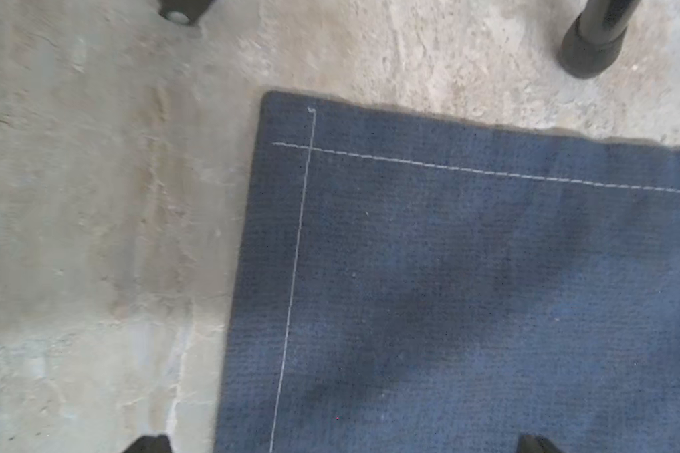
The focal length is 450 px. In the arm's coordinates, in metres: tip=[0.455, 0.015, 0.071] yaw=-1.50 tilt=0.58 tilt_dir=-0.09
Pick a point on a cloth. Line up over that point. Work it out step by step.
Cloth: pixel (590, 333)
Where the gripper would land: (333, 368)
Error right in the picture ≈ 0.091 m
Error up in the picture ≈ 0.010 m
Picture right, in the arm's axes = (cos(yaw), sin(yaw)) = (cos(-1.50), sin(-1.50)) = (0.071, -0.997)
Picture up, in the arm's axes = (-sin(yaw), cos(yaw)) = (0.997, 0.071)
Move = error right × picture right + error up × picture up = 0.091 × (0.071, -0.997) + 0.010 × (0.997, 0.071) = (0.016, -0.090) m
Goal = tip + move = (0.455, 0.015) + (0.016, -0.090) = (0.471, -0.075) m
Distance to move = √(0.016² + (-0.090)²) = 0.091 m
Lined up before the move (within 0.02 m)? 0.091 ≥ 0.02, so no
